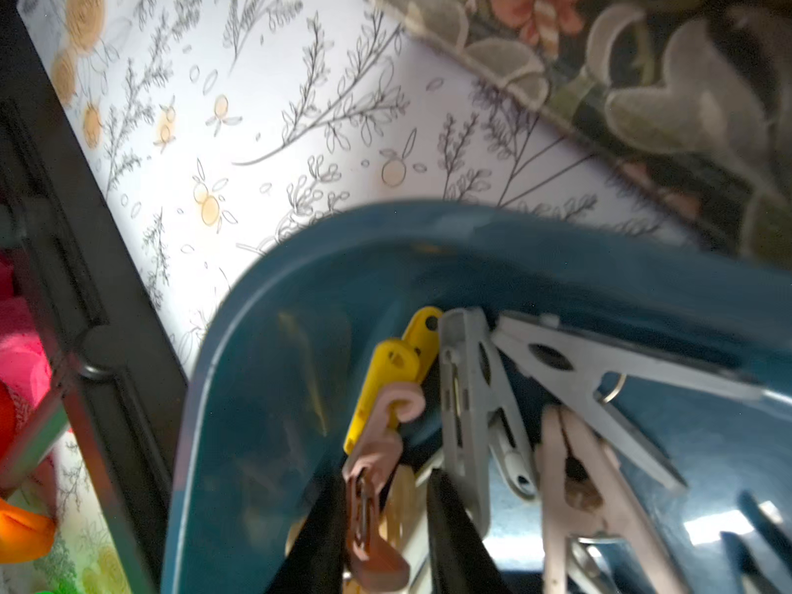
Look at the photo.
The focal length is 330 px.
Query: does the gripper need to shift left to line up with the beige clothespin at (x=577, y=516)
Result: Nope.
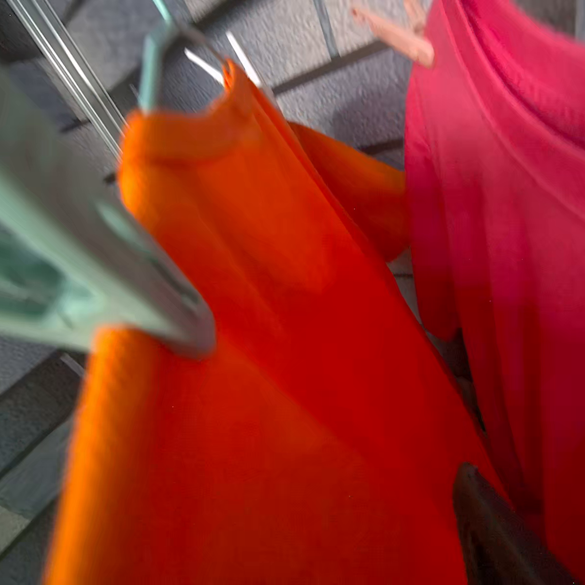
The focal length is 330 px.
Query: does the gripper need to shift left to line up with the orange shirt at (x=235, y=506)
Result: Yep.
